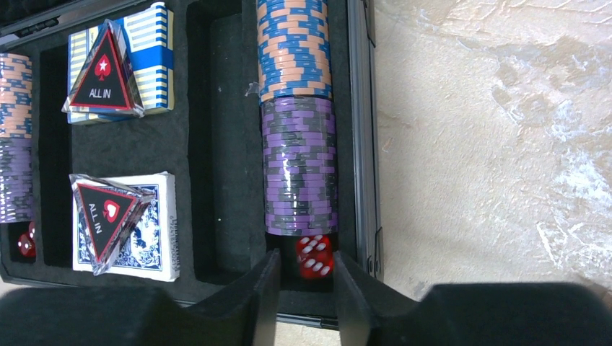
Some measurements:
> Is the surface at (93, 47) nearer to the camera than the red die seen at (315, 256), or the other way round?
the red die seen at (315, 256)
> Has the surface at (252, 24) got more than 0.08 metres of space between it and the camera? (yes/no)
yes
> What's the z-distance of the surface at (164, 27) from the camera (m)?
0.195 metres
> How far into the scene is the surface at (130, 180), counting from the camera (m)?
0.202 metres
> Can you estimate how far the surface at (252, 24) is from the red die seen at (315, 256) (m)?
0.132 metres
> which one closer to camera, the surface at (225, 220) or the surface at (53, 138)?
the surface at (225, 220)
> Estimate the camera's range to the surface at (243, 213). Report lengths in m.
0.205 metres
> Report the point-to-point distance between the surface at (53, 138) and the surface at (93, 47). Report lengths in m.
0.107 metres
